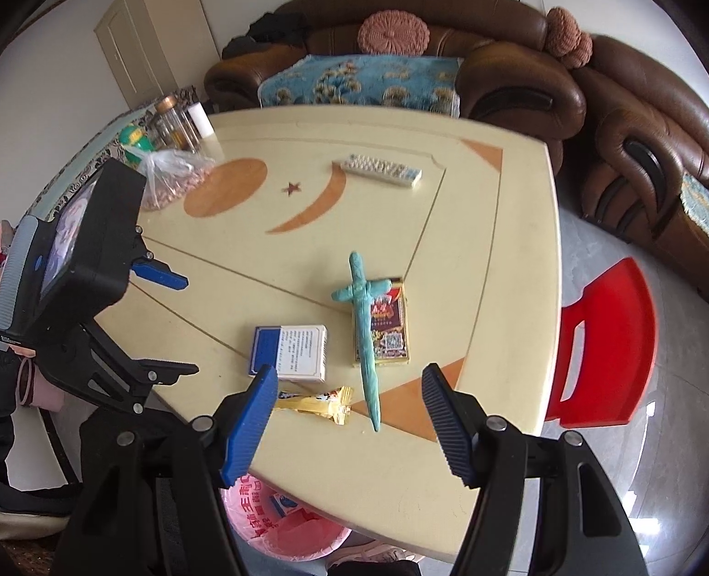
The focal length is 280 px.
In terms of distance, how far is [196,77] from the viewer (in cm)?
173.1

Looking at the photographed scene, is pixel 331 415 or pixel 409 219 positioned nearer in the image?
pixel 331 415

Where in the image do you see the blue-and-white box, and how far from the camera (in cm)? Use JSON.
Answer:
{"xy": [290, 353], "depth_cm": 29.7}

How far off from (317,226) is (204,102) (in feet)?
7.08

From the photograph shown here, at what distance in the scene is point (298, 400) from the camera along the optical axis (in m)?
0.26

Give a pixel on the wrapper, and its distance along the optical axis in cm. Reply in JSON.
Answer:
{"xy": [318, 403], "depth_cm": 25.5}

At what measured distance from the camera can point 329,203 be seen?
0.44 meters

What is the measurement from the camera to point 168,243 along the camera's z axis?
46.3 centimetres

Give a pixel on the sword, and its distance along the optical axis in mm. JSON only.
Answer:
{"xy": [366, 332], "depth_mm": 287}

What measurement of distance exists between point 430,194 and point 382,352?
0.910ft

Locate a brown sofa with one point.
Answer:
(490, 62)

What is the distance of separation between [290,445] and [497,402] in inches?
9.00

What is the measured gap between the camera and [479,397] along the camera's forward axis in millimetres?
266

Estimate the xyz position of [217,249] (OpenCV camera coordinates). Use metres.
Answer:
(-0.227, -0.065, 0.427)

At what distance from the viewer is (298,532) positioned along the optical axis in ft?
1.37

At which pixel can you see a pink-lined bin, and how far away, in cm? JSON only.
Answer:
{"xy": [283, 529], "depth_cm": 41.6}

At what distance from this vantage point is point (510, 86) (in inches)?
26.50

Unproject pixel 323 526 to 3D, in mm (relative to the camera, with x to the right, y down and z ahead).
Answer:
(-63, 507, 437)

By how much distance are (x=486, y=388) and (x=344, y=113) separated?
0.69m

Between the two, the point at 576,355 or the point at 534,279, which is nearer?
the point at 534,279

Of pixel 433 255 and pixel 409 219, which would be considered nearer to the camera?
pixel 433 255

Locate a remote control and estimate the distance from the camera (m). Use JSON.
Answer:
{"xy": [377, 170], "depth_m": 0.448}

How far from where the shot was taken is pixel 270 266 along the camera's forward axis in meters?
0.39
